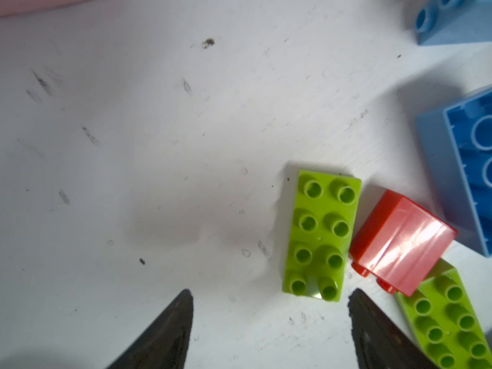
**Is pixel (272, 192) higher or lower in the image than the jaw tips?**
Higher.

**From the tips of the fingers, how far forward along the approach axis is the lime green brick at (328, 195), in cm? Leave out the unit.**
3.0

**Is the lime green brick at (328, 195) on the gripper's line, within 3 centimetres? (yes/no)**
No.

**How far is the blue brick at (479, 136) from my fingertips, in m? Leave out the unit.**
0.116

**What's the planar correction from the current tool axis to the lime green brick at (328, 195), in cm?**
right by 3.0 / up by 3.3

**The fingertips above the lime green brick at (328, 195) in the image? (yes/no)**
No.

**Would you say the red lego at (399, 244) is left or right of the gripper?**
right

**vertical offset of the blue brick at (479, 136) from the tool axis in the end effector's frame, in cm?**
up by 6.3

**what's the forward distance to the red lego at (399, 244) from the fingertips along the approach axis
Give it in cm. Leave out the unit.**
1.6

